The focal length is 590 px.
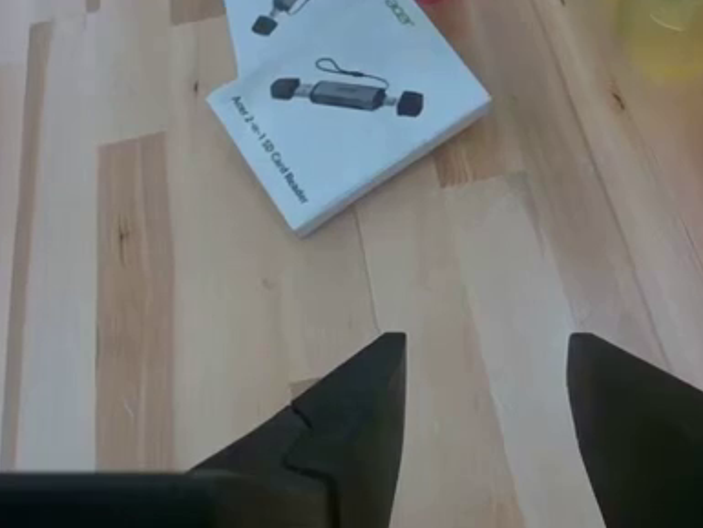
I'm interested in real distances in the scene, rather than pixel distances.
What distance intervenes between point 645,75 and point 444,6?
121 mm

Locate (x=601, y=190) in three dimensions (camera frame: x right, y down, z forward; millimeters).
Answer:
(124, -36, 279)

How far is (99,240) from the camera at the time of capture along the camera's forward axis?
1.056 ft

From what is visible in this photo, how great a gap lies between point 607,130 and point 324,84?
14.6 cm

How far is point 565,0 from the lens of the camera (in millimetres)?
324

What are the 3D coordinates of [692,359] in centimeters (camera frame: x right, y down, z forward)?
(14.9, 4.2, 24.3)

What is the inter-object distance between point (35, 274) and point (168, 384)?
0.096 m

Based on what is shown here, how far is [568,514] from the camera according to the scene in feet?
0.762

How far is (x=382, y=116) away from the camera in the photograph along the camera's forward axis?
0.945 ft

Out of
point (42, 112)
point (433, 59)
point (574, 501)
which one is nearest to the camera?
point (574, 501)

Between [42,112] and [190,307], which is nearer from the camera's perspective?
[190,307]

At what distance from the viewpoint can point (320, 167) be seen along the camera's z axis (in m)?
0.288

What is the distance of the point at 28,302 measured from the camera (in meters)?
0.317

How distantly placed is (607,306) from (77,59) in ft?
1.083

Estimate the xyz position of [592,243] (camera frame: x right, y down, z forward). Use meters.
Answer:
(0.115, -0.010, 0.270)

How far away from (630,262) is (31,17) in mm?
382

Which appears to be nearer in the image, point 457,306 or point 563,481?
point 563,481

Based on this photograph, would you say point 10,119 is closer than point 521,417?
No

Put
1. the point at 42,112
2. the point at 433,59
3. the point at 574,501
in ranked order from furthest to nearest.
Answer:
1. the point at 42,112
2. the point at 433,59
3. the point at 574,501

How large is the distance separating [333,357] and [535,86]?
177mm

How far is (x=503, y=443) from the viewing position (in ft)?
0.811

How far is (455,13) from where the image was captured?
0.335 metres

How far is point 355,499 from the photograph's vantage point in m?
0.068
